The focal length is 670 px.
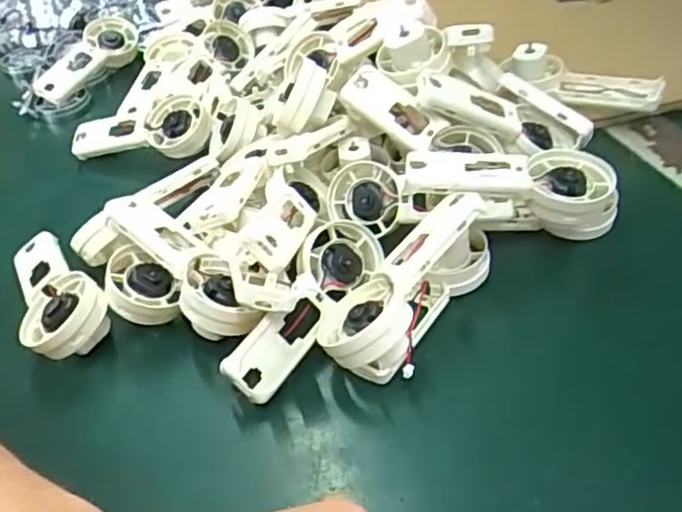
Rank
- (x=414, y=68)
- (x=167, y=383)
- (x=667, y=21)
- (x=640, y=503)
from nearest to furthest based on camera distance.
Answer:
1. (x=640, y=503)
2. (x=167, y=383)
3. (x=414, y=68)
4. (x=667, y=21)

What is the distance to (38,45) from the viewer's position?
57.7cm

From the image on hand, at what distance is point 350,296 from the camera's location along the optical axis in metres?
0.298

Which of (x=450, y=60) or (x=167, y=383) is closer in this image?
(x=167, y=383)

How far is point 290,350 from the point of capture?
287 mm

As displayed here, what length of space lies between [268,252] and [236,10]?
1.049 feet

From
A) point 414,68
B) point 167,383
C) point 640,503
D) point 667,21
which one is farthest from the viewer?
point 667,21

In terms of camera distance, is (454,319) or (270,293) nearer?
(270,293)

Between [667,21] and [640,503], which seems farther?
[667,21]

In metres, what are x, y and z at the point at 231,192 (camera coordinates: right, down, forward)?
(-0.053, -0.031, 0.325)

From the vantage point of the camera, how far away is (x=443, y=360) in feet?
0.979

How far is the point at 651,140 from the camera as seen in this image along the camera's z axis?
1.272 ft

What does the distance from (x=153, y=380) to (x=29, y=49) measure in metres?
0.401

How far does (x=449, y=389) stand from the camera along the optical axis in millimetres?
286

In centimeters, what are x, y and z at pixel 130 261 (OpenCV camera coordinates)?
(-10.1, 0.3, 32.4)

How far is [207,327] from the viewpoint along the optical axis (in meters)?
0.295

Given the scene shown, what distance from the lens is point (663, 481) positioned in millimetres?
240

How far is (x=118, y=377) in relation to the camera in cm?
30.8

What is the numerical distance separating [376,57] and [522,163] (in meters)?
0.109

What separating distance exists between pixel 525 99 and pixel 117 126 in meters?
0.257

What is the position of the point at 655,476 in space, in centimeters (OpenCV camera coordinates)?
(11.3, 7.9, 24.1)

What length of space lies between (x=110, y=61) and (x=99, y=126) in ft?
0.381
